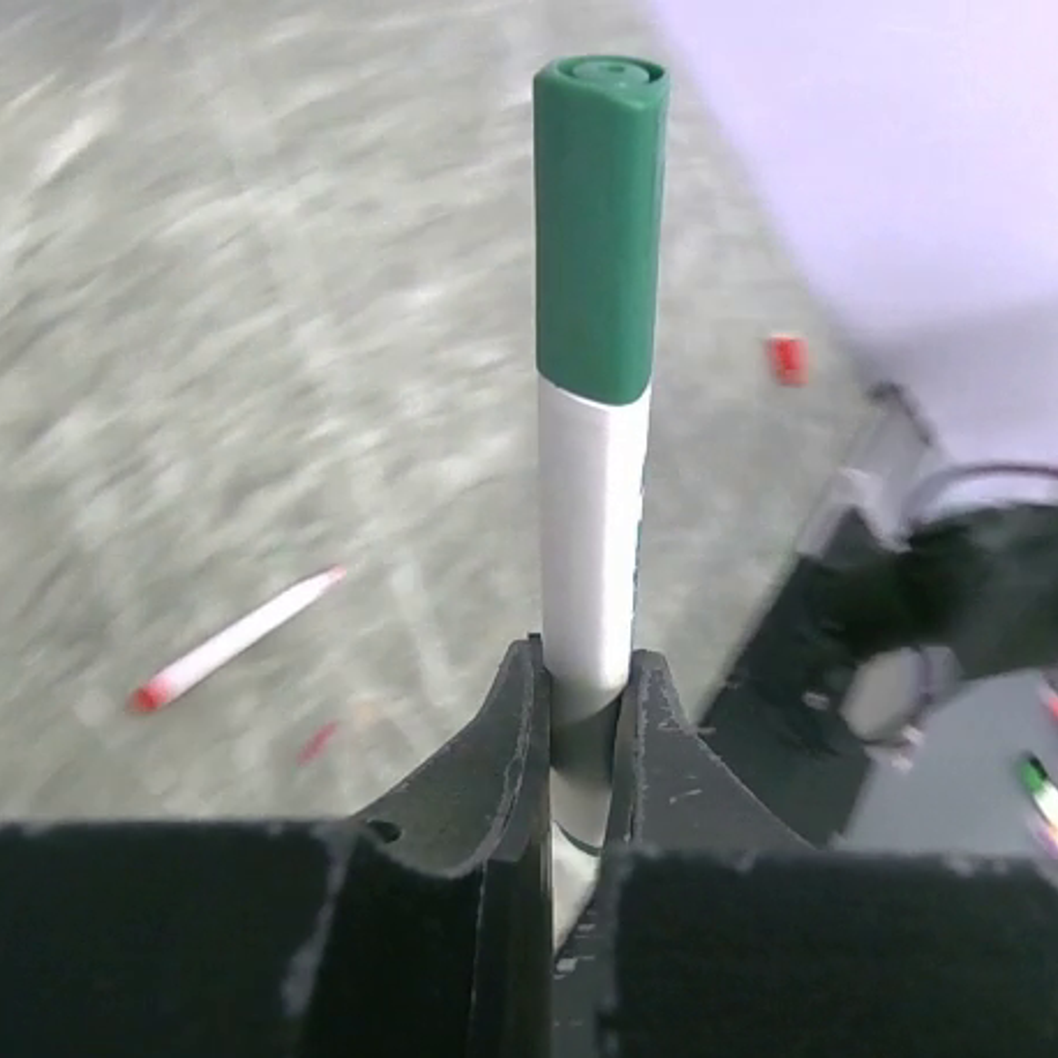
I'm wondering whether the green cap at (599, 105) is less wide than 1 inch.
(A) No
(B) Yes
B
What's the range from the camera to the green cap at (599, 105)?
(A) 3 inches
(B) 6 inches
A
